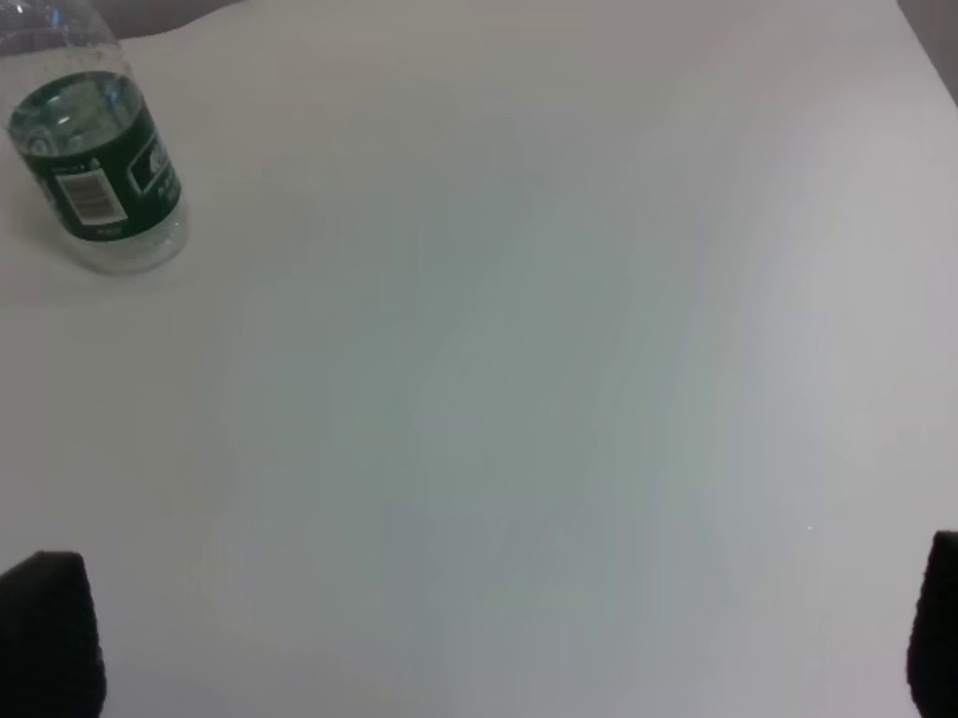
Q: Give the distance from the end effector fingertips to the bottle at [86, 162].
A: approximately 0.354 m
